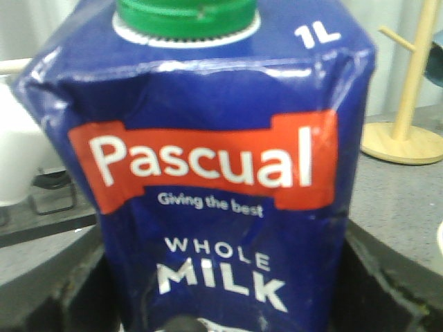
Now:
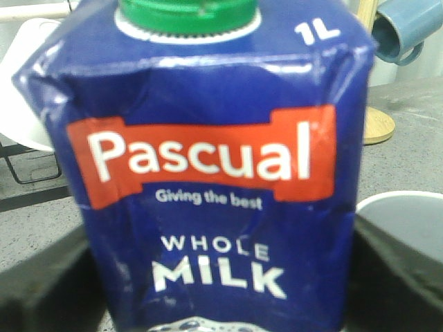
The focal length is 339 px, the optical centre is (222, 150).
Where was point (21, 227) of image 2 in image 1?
hidden
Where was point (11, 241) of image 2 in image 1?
hidden
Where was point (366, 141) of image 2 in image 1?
[419, 161]
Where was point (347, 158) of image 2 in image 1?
on the gripper
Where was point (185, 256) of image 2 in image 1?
moved
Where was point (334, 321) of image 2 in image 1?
out of view
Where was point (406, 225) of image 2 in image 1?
out of view
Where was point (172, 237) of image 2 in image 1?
moved
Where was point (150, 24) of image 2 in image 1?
moved
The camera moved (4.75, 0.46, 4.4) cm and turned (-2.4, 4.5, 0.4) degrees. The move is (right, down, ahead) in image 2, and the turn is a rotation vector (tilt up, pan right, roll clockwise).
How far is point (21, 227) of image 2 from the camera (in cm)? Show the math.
Same point in image 1: hidden, so can't triangulate
Depth: about 31.0 cm
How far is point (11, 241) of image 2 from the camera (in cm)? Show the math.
Same point in image 1: hidden, so can't triangulate
Depth: about 29.4 cm
